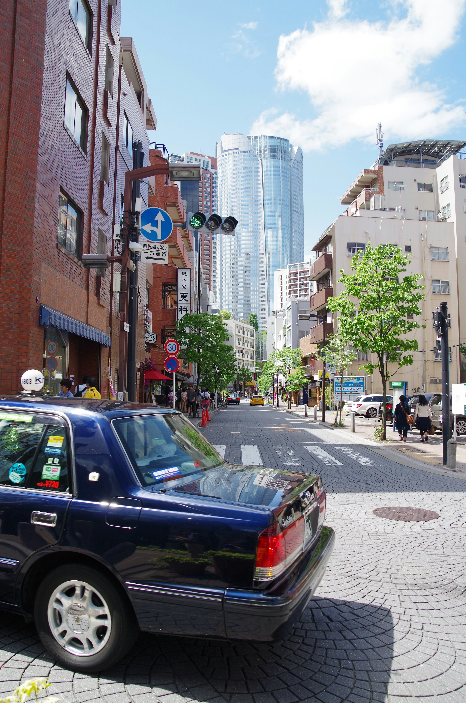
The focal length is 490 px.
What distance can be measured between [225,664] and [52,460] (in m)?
1.66

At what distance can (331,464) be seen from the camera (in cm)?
1138

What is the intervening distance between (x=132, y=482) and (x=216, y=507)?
0.54m

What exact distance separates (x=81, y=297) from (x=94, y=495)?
39.1 feet

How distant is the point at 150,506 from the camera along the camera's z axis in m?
2.78

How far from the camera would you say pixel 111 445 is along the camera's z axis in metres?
3.02

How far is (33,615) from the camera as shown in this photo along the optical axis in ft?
9.87

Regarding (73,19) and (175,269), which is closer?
(73,19)

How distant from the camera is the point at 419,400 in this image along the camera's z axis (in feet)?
54.7

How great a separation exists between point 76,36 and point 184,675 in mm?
15598

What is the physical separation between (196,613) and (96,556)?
0.64 meters

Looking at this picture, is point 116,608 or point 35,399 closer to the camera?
point 116,608

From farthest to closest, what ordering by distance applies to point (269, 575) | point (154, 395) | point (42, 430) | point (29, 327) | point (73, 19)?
point (154, 395), point (73, 19), point (29, 327), point (42, 430), point (269, 575)

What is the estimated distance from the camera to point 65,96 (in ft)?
42.2

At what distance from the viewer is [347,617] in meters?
3.69

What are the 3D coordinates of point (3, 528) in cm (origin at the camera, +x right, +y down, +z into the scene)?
(-143, 110, 305)

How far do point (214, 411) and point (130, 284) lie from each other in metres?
32.3

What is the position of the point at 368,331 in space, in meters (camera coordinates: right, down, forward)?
(4.84, -0.71, 17.38)

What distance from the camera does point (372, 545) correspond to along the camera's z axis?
5.48 meters

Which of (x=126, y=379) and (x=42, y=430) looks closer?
(x=42, y=430)

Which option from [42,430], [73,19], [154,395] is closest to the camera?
[42,430]

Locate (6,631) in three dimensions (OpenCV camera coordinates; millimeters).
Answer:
(-1550, 1919, 3340)

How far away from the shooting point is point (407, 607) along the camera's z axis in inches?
155
